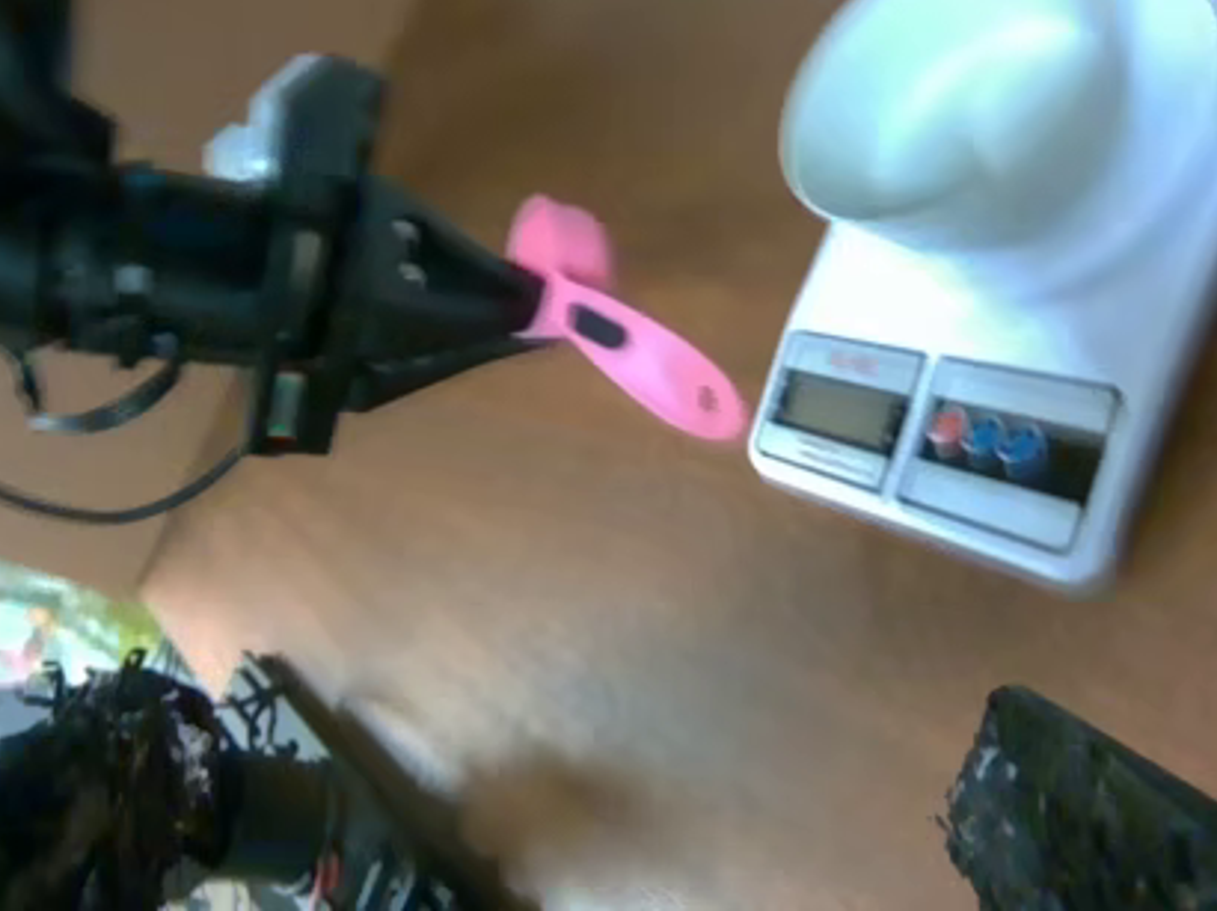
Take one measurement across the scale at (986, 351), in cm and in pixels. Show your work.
Real size ≈ 15.0 cm
Edges: (789, 151), (1208, 316)
Size in the image = √((1208 - 789)² + (316 - 151)²) = 450 px
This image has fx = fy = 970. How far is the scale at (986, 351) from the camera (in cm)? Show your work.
Depth = focal length × real size / size in the image = 970 × 15.0 / 450 = 32.3 cm
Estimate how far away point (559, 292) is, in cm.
28.7
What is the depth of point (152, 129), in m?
0.94
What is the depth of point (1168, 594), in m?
0.29
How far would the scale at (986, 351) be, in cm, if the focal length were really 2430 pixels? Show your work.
Depth = focal length × real size / size in the image = 2430 × 15.0 / 450 = 81.0 cm
